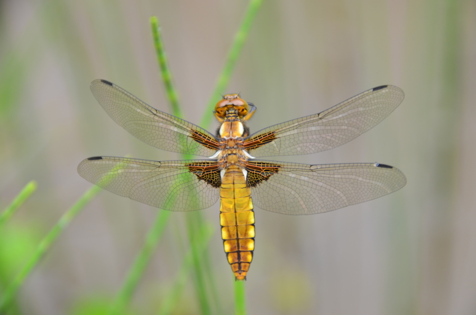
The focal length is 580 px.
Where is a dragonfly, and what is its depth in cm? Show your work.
Pixel: (241, 161)
Edge pixels: (78, 167), (397, 169)
Size in pixels = sqrt((397 - 78)**2 + (169 - 167)**2) = 319 px
Physical size ~ 7.3 cm
Distance = focal length * physical size / size in pixels = 580 * 7.3 / 319 = 13.3 cm
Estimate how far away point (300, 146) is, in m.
0.137
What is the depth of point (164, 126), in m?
0.134
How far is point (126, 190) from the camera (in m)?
0.127
